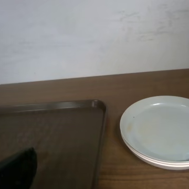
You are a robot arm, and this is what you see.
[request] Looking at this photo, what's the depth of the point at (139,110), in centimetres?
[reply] Approx. 37.7cm
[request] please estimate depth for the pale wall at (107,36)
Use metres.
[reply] Approx. 0.556m
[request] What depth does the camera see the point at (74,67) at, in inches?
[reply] Approx. 24.8in
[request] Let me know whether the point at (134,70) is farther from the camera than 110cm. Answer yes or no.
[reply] No
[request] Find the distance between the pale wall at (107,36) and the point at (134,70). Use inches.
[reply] Approx. 6.0in
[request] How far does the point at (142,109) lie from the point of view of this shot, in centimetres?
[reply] Approx. 38.0cm
